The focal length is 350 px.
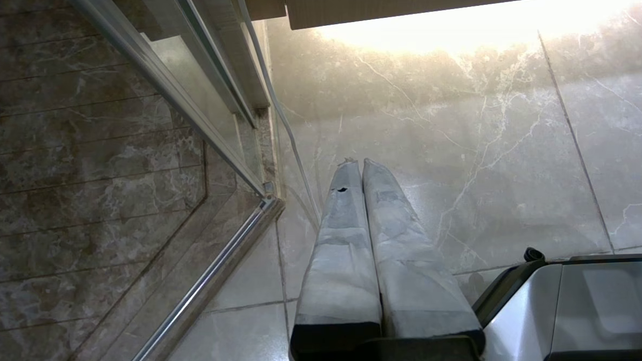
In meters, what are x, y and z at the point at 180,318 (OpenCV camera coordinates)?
(-0.191, 0.187, 0.475)

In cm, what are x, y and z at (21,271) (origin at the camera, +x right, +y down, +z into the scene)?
(-42.8, 13.0, 50.8)

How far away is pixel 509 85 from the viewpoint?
0.579m

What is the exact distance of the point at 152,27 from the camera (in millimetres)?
230

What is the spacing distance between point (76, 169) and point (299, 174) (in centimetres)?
34.3

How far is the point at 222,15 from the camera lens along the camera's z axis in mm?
361

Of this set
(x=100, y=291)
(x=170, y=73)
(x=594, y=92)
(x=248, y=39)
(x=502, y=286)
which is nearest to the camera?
(x=170, y=73)

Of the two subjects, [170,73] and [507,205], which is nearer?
[170,73]

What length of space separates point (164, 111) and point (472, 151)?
480 mm

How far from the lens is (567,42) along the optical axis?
23.44 inches

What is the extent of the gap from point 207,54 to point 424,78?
0.370m

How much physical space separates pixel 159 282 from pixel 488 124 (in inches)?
21.85

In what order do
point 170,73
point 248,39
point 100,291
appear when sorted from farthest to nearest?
point 100,291 > point 248,39 > point 170,73

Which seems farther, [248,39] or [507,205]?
[507,205]

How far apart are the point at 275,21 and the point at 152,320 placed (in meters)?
0.513

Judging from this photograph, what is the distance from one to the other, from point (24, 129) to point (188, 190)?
0.291 metres

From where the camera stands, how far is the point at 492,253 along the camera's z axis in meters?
0.512

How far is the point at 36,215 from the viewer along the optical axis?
1.737ft

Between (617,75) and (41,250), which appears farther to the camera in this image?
(617,75)

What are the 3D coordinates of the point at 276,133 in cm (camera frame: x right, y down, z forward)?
(-7.1, -7.5, 56.5)

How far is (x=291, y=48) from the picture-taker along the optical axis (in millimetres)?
614

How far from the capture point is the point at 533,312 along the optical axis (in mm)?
300

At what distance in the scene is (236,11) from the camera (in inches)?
14.70
